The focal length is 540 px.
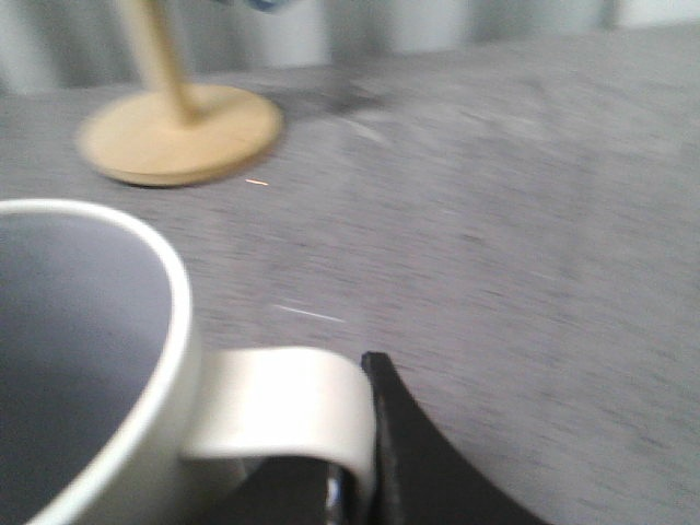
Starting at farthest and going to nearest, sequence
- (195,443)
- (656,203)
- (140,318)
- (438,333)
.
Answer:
(656,203), (438,333), (140,318), (195,443)

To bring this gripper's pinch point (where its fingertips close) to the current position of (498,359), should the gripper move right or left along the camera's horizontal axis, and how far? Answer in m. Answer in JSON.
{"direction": "right", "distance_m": 0.056}

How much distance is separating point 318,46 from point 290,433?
495 millimetres

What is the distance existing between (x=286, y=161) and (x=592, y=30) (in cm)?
36.2

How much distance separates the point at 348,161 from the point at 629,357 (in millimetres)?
200

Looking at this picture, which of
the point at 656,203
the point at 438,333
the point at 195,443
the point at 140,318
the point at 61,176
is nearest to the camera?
the point at 195,443

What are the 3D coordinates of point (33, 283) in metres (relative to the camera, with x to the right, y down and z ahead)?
(-0.060, 0.006, 0.104)

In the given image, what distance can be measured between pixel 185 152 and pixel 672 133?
1.018 feet

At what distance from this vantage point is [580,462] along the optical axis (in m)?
0.176

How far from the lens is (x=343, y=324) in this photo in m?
0.232

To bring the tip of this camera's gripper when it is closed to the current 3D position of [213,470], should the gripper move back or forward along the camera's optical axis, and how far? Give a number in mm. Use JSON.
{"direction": "back", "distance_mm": 36}

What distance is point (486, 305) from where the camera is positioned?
0.772 feet

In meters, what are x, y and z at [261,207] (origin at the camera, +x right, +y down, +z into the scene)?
(-0.049, -0.024, 0.309)

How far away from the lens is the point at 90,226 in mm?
98

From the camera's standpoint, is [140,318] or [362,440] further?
[140,318]

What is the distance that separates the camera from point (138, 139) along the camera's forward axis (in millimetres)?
357

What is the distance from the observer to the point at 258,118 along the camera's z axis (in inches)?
14.78

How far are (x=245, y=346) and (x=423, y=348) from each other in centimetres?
7.4

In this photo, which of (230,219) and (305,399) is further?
(230,219)

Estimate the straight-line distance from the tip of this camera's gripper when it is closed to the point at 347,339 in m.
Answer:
0.108

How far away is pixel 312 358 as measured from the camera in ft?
0.283

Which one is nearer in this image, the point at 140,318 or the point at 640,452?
the point at 140,318

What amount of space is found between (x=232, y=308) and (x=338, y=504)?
0.185 metres

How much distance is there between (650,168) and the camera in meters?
0.317

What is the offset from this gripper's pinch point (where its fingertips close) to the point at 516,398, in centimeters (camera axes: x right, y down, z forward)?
(5.9, 2.2, 8.0)

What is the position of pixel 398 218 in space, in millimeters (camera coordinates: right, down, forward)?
(28, -17, 292)

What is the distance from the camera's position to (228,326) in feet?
0.770
